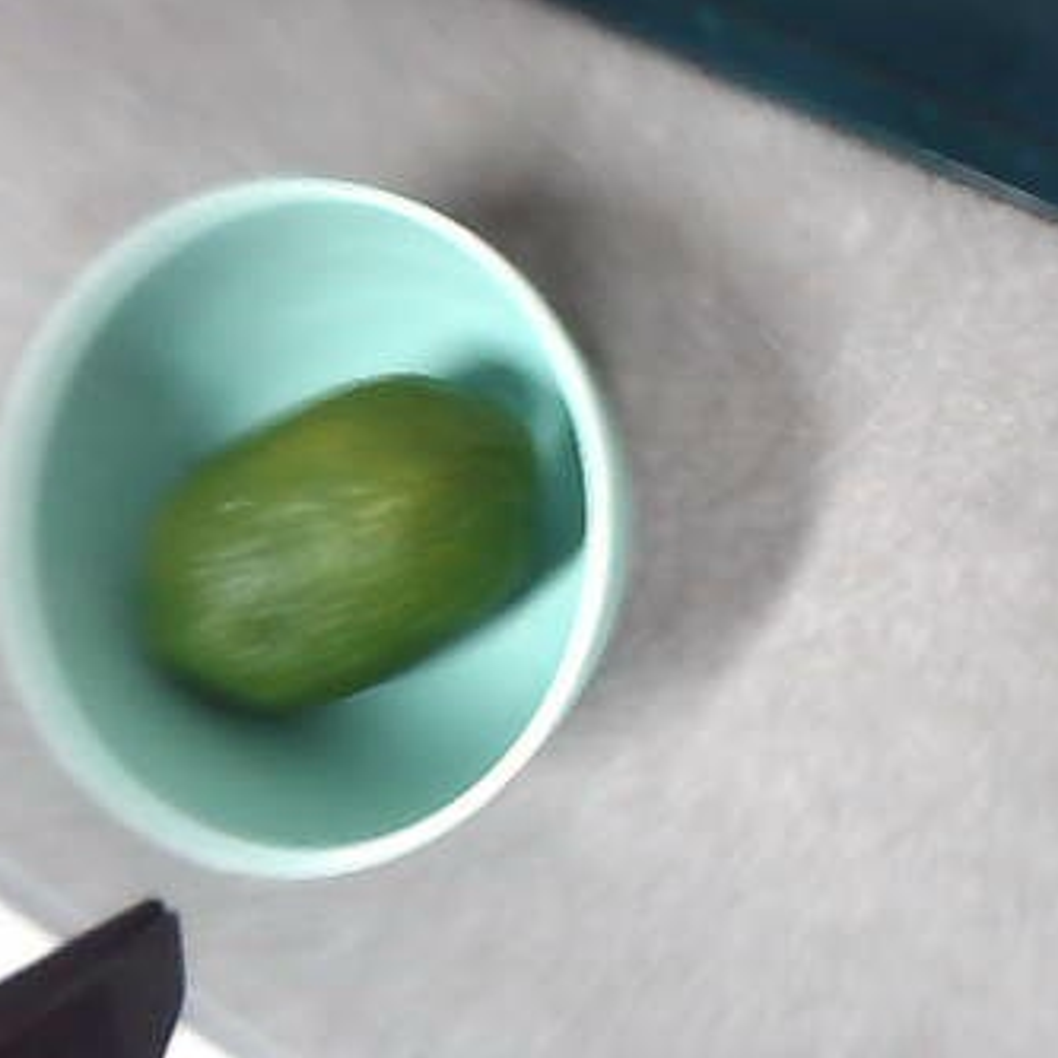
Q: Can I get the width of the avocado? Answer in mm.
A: 51 millimeters
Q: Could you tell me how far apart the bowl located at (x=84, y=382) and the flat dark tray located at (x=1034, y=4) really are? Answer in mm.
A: 191 millimeters
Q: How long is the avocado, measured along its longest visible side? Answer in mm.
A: 83 millimeters
